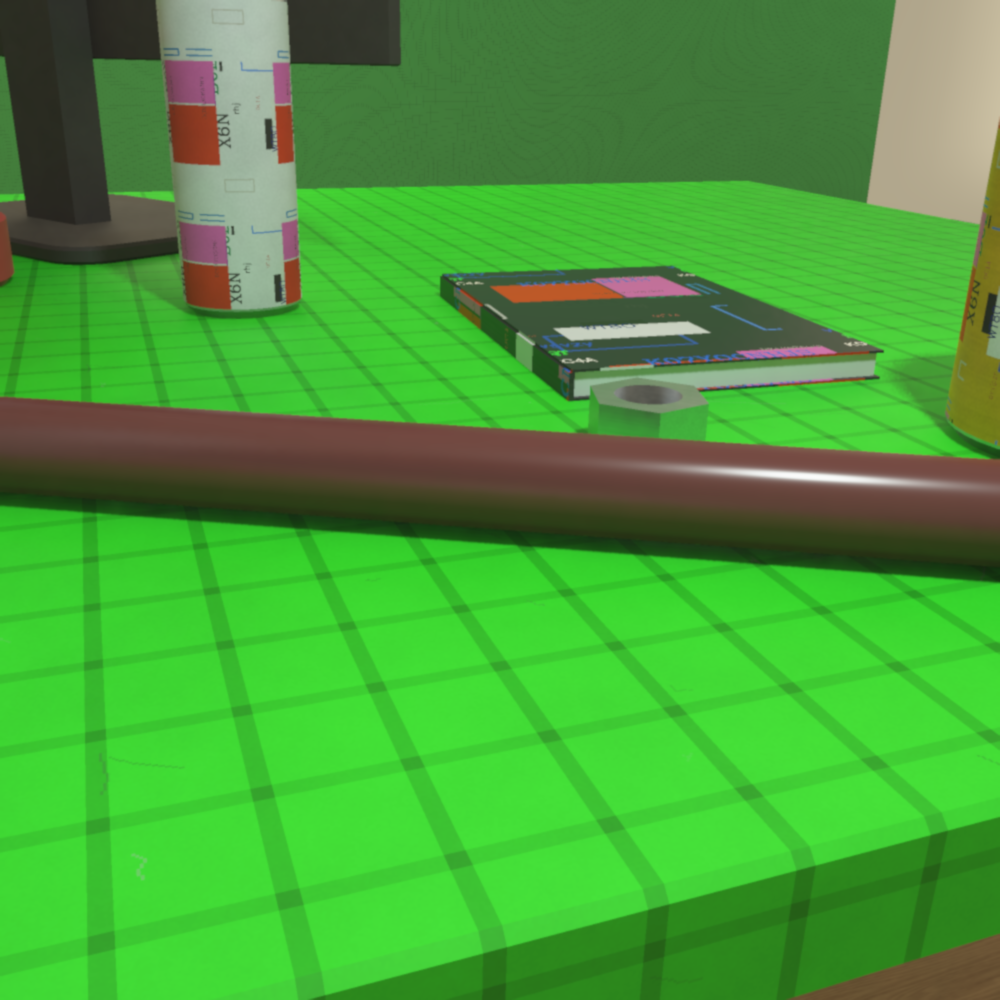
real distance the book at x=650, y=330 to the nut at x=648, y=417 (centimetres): 13
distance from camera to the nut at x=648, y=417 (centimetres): 30
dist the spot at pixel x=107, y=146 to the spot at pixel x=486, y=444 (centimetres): 314
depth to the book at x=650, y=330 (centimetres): 42
